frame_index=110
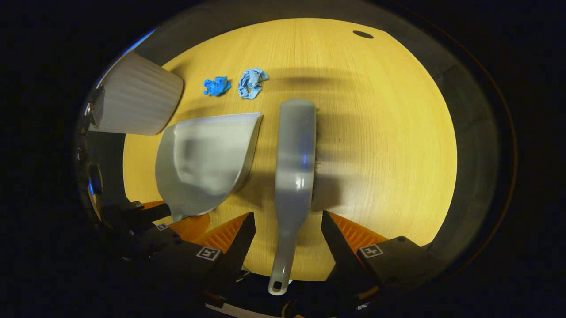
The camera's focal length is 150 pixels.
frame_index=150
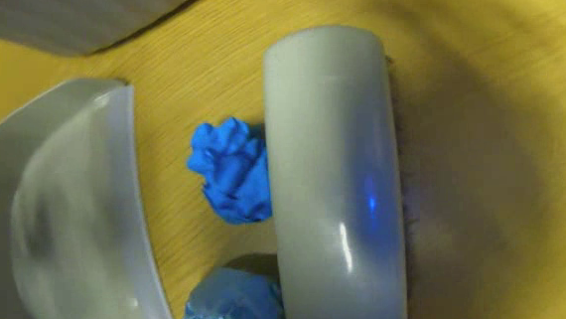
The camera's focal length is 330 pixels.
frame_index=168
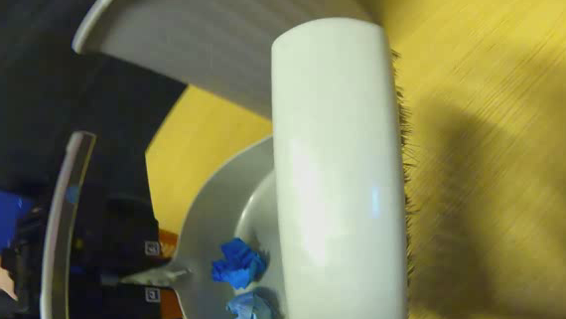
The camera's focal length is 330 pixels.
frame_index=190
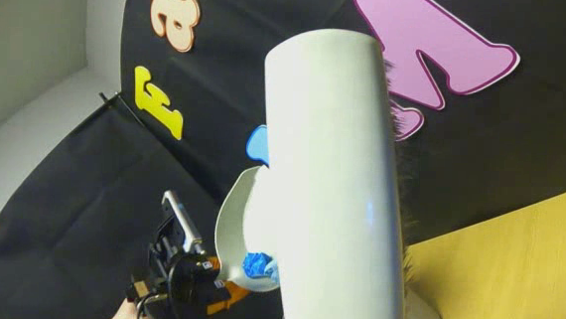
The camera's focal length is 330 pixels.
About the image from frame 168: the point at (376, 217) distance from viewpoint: 3 in
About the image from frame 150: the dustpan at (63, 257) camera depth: 6 in
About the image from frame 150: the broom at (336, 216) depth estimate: 3 in
